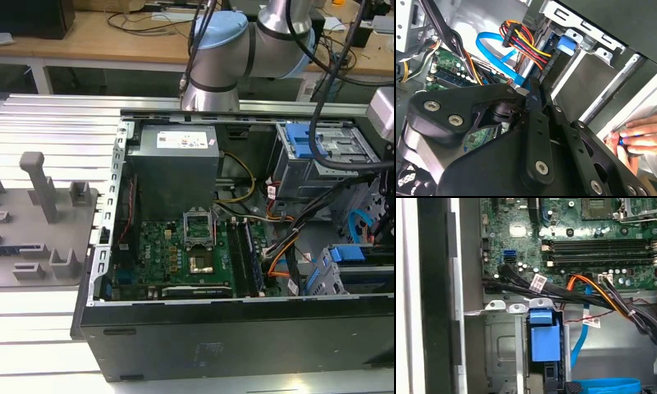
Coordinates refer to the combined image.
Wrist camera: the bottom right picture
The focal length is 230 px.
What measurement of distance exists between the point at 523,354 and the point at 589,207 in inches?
9.07

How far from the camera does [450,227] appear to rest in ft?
0.553

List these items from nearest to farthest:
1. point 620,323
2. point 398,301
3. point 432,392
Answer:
point 432,392 < point 620,323 < point 398,301

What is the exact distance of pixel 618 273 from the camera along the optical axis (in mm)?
299

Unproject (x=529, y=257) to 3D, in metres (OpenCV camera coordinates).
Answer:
(0.005, -0.052, 0.317)

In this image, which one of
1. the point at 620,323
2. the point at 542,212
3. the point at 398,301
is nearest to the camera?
the point at 542,212

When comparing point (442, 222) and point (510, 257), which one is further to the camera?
point (510, 257)

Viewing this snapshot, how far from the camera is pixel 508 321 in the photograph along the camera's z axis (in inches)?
12.98

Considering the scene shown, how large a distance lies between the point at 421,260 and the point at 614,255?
9.17 inches

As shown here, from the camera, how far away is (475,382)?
256 millimetres

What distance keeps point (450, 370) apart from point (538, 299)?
8.0cm

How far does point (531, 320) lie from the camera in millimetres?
171

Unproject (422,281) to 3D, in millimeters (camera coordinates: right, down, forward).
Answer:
(-70, -10, 164)

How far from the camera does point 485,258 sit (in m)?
0.310

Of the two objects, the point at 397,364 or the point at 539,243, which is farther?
the point at 397,364

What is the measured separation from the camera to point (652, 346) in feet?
1.048

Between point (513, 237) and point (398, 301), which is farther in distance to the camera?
point (398, 301)

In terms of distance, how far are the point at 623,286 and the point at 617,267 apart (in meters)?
0.028

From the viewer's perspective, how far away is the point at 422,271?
0.164 meters

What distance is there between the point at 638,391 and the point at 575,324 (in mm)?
158

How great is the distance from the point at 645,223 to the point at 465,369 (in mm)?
291

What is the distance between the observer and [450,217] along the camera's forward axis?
0.555 feet

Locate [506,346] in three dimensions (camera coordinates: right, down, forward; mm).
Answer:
(-27, 72, 329)
